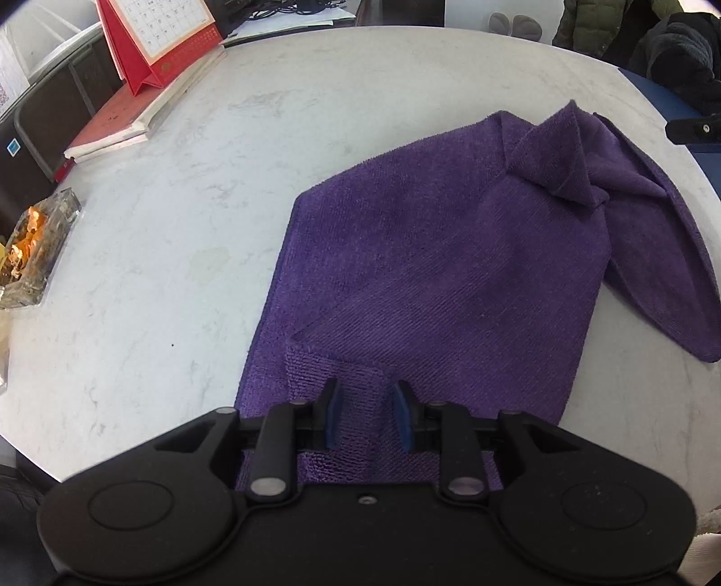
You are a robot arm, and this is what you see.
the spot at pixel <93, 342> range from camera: 0.195 m
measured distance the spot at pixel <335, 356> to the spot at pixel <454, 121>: 0.239 m
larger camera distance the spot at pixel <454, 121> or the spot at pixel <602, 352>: the spot at pixel <454, 121>
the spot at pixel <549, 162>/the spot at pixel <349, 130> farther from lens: the spot at pixel <349, 130>
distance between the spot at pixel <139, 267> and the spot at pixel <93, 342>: 0.071 m
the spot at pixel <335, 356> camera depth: 0.172 m
